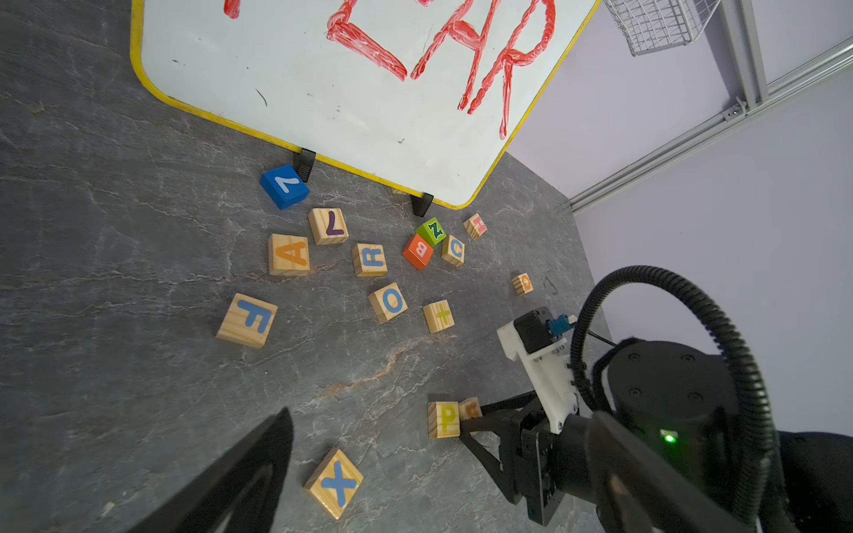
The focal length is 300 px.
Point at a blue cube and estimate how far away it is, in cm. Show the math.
Pixel: (282, 184)
Endpoints: (270, 196), (298, 175)
Size in pixels = √((298 − 270)² + (196 − 175)²) = 35 px
True size ≈ 3.1 cm
Distance from the camera = focal length × true size ÷ size in pixels = 300 × 3.1 ÷ 35 = 26.6 cm
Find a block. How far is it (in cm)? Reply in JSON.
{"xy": [250, 315], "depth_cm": 22.3}
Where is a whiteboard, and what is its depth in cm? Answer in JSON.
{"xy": [297, 73], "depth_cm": 25.7}
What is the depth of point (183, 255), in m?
0.222
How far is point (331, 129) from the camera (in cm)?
29.6
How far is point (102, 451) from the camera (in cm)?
16.6
